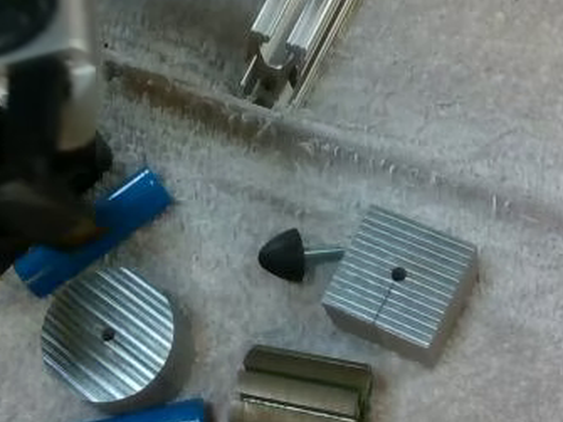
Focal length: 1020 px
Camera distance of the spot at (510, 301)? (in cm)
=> 36.1 centimetres
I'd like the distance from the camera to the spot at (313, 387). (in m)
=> 0.329 metres
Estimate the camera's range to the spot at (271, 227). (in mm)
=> 385 millimetres
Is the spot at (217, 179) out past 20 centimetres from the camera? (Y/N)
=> Y
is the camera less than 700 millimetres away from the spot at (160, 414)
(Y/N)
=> Y
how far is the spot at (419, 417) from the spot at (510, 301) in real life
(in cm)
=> 5.2 centimetres
